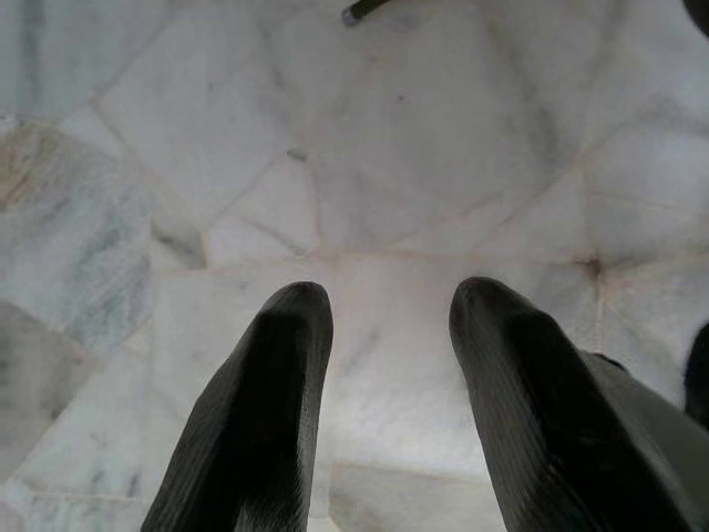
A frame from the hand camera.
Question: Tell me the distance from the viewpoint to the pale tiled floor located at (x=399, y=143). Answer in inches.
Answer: around 27.3 inches

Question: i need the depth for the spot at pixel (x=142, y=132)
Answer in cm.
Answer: around 81.1 centimetres

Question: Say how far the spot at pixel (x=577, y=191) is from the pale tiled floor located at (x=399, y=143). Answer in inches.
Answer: around 10.5 inches

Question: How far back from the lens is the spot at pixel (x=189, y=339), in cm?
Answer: around 74.9 centimetres

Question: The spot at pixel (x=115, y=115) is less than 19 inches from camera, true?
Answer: no

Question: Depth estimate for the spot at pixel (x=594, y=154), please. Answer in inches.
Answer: around 25.3 inches

